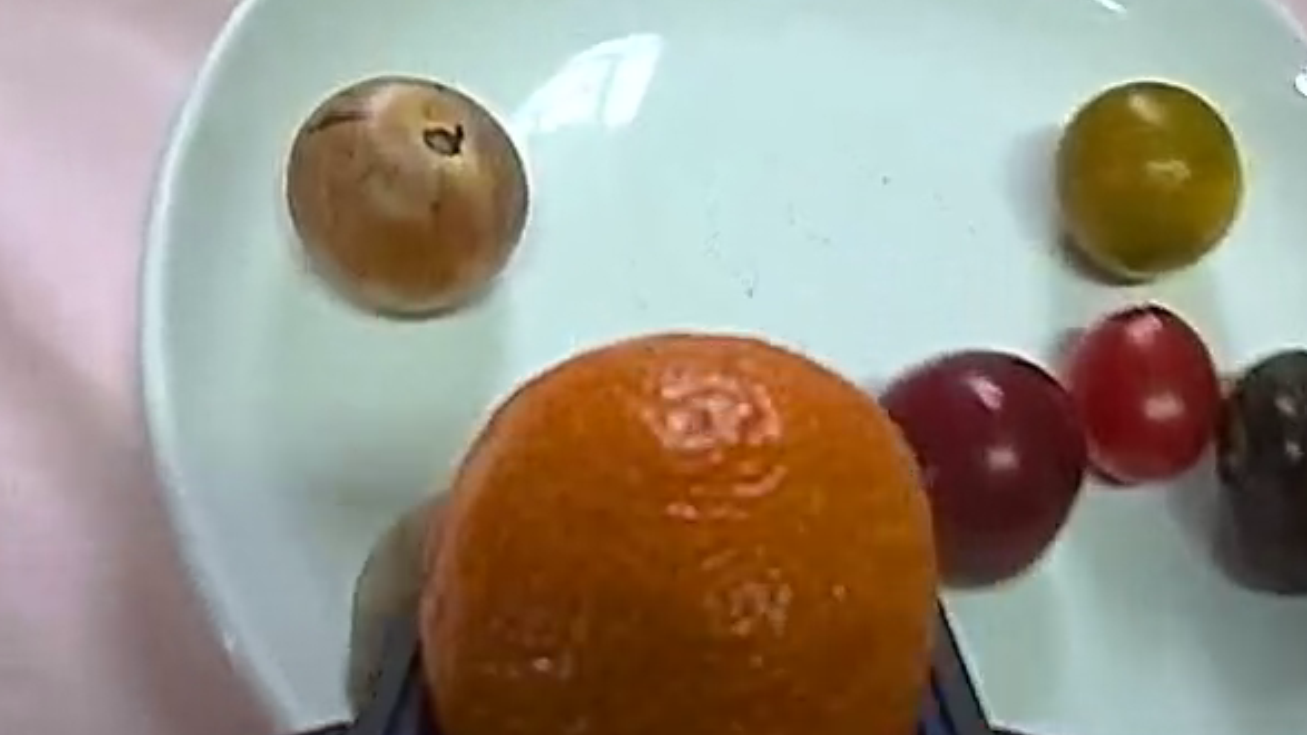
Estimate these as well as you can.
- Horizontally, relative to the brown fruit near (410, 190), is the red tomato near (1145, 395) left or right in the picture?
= right
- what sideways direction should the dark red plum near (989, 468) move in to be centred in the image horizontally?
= left
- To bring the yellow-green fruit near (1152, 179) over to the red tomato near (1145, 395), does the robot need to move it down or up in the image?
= down
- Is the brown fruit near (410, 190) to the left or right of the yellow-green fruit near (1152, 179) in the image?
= left
